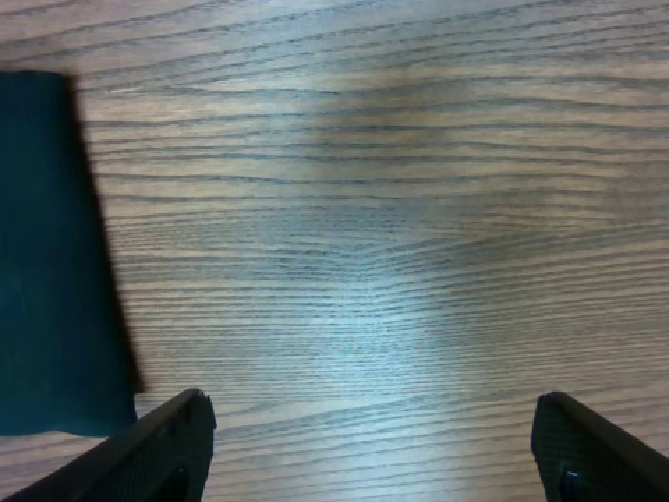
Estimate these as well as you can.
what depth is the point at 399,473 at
10.5 in
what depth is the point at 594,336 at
8.4 in
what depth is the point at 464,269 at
8.1 in
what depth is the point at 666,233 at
7.4 in
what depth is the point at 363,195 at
7.7 in
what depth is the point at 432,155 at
7.3 in
